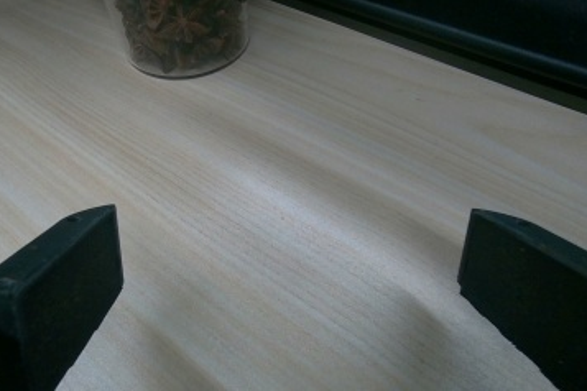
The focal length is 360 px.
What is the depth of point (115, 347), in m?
0.10
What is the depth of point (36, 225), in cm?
12.5
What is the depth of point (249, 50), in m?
0.18
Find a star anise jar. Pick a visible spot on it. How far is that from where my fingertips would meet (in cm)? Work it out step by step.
Where the fingertips would meet: pixel (285, 214), depth ≈ 11.2 cm
Star anise jar: pixel (186, 33), depth ≈ 15.5 cm
Forward = object depth - fingertip depth = 15.5 - 11.2 = 4.3 cm
Right of the fingertips ≈ -4.0 cm
Down from the fingertips ≈ -7.6 cm
Distance = sqrt(forward^2 + right^2 + down^2) = sqrt(4.3^2 + (-4.0)^2 + (-7.6)^2) = 9.6 cm
